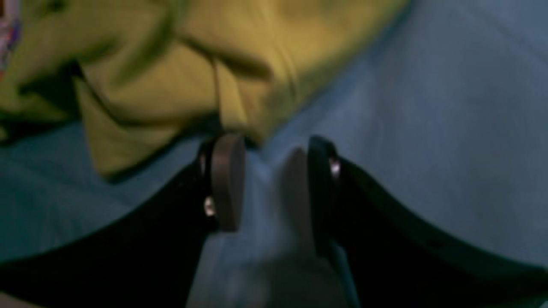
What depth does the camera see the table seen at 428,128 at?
Maybe 9.9 centimeters.

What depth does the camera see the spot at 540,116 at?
Maybe 8.5 centimeters.

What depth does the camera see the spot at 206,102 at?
Maybe 13.0 centimeters.

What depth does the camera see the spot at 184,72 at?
Maybe 13.2 centimeters.

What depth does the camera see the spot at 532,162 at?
Maybe 8.3 centimeters.

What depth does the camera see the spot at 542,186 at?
Maybe 8.1 centimeters.

